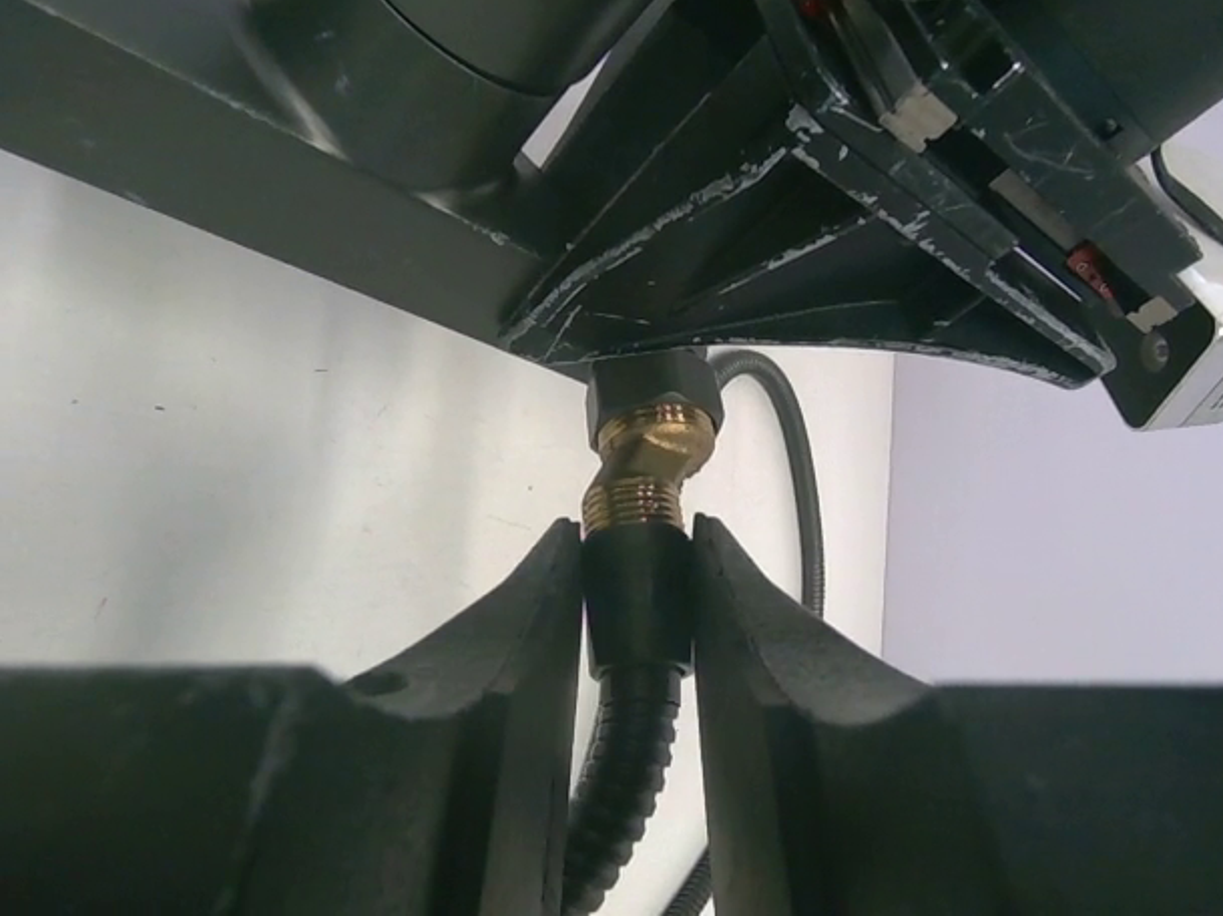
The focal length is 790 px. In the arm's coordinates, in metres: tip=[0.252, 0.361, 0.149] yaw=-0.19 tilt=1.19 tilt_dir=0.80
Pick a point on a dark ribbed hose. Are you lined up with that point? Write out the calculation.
Dark ribbed hose: at (623, 776)
Where the gripper would land if lowered straight down: (276, 506)
Offset right in the picture ≈ -0.025 m (measured in the arm's xy plane; from this camera angle, the point appears right of the landing spot)
Offset up in the picture ≈ -0.033 m
Picture right, in the arm's axes = (cos(yaw), sin(yaw)) = (cos(-0.19), sin(-0.19)) = (0.982, -0.189)
Picture up, in the arm's axes = (-sin(yaw), cos(yaw)) = (0.189, 0.982)
Move = offset right × picture right + offset up × picture up = -0.025 × (0.982, -0.189) + (-0.033) × (0.189, 0.982) = (-0.031, -0.028) m
New position = tip + move = (0.252, 0.361) + (-0.031, -0.028) = (0.221, 0.333) m
Length of the move = √((-0.031)² + (-0.028)²) = 0.042 m
Lined up (within 0.02 m)? 0.042 ≥ 0.02, so no
